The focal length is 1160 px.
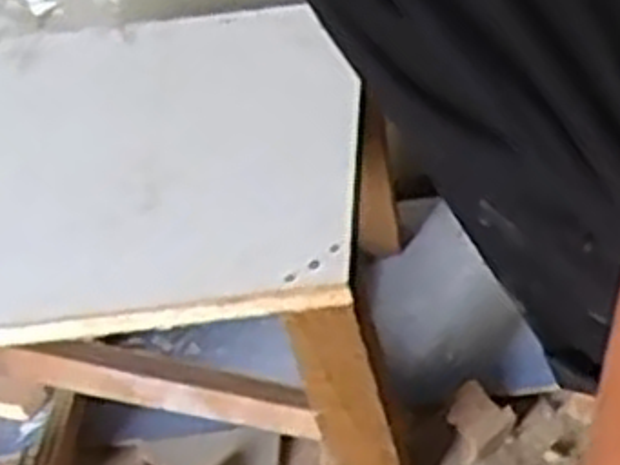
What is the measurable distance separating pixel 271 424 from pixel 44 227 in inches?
7.37

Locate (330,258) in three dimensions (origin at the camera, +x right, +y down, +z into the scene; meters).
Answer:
(0.012, 0.014, 0.625)

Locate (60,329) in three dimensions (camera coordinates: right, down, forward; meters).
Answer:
(-0.125, 0.051, 0.643)

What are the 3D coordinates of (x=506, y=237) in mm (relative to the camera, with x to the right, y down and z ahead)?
(98, 2, 578)

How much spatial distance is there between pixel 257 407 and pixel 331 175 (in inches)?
6.56

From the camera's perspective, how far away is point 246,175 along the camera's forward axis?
0.704m

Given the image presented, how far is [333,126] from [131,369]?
0.617 ft

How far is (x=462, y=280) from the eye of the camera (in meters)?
0.894

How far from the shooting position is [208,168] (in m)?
0.719

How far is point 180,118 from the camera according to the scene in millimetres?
762

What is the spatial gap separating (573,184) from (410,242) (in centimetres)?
44.3

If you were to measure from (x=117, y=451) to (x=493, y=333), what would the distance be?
27.0cm

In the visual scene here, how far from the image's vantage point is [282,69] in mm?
786

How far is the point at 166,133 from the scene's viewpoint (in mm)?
752

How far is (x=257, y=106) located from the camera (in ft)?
2.490

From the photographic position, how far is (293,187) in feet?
2.238

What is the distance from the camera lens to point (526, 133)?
19.19 inches
